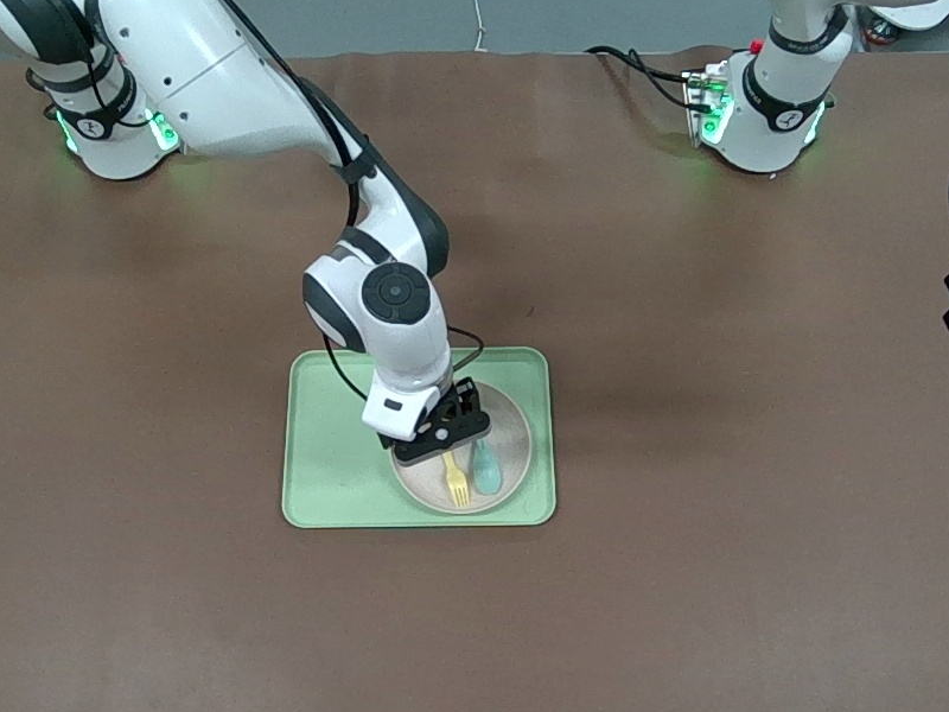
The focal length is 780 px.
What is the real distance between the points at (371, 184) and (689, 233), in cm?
62.8
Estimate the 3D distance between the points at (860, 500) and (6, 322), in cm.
129.4
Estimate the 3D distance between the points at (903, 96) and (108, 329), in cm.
137.3
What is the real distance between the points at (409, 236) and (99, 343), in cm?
60.9
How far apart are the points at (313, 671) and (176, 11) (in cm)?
76.9
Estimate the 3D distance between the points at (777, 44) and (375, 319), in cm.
75.6
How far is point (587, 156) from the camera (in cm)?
130.7
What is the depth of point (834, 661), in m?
1.01
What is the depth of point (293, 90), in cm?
75.7
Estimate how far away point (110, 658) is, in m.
1.03
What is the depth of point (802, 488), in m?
1.10
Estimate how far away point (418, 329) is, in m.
0.78
